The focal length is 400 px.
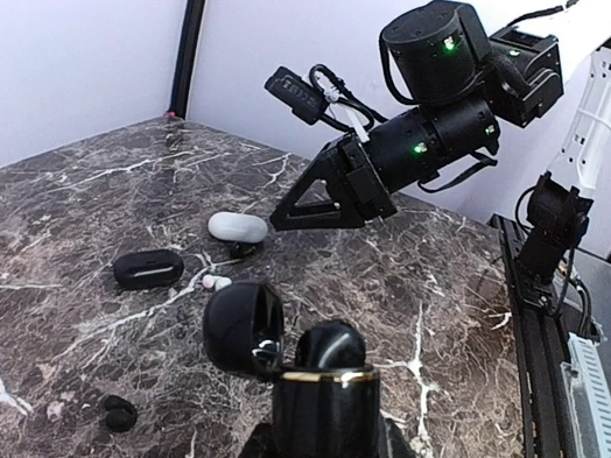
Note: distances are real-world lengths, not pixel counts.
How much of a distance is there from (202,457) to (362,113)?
11.06 inches

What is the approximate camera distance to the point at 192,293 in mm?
355

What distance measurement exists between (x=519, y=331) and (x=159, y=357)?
1.256 feet

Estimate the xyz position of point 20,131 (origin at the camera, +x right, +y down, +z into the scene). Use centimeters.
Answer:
(-44.3, -15.0, 50.0)

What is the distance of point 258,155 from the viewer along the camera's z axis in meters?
0.699

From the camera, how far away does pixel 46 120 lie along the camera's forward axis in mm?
543

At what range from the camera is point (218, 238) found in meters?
0.433

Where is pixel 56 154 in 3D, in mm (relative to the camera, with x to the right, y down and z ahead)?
(-387, -115, 533)

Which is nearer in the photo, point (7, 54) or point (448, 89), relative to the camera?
point (448, 89)

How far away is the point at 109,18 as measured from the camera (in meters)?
0.574

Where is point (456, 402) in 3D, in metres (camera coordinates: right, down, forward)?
(0.127, 0.148, 0.302)

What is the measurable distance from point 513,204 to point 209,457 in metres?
0.691

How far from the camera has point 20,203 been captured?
0.402 metres

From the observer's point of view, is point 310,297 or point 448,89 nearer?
point 448,89

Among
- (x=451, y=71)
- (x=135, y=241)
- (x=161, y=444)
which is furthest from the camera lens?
(x=135, y=241)

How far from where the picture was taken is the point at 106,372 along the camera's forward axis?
25.4 centimetres

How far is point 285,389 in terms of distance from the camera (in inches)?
2.77

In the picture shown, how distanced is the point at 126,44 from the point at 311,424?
77.0cm

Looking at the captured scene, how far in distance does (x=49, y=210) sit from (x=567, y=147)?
645 millimetres

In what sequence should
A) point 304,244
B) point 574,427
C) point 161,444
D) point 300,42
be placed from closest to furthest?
point 161,444 → point 574,427 → point 304,244 → point 300,42

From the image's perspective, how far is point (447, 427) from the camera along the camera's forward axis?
0.277m

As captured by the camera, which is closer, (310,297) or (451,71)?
(451,71)

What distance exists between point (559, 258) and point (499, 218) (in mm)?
238
